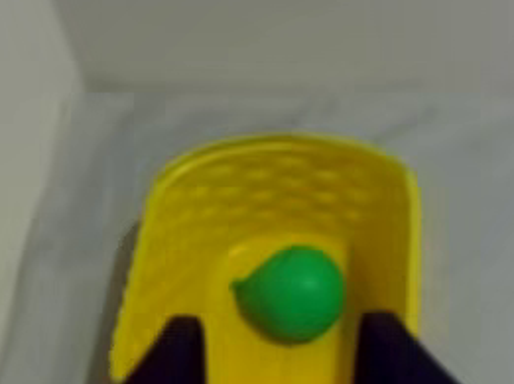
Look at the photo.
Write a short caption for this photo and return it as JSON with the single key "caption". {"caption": "A green, rounded object with a pointed tip in a yellow basket"}
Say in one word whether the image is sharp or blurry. Blurry
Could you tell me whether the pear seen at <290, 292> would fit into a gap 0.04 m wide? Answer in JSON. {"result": false}
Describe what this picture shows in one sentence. A smooth green object with a rounded body and a pointed tip sits inside a yellow basket on a grey, marbled surface, with two dark gripper fingers at the bottom edge.
